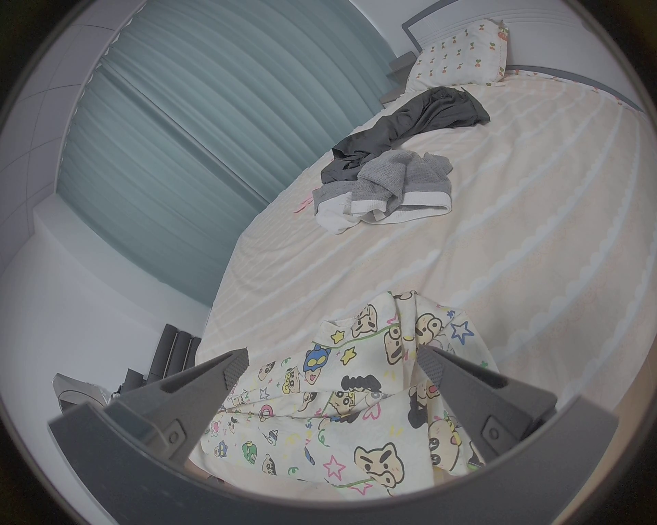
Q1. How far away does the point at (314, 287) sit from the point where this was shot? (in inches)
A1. The depth is 14.3 in.

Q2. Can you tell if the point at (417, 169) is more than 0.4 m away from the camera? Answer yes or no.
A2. No

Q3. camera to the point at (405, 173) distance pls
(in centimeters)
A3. Looks like 29.3 cm.

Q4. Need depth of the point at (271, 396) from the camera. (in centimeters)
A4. Around 25.7 cm.

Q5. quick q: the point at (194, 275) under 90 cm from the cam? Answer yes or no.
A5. No

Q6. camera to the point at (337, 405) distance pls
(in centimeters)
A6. I'd say 18.7 cm.

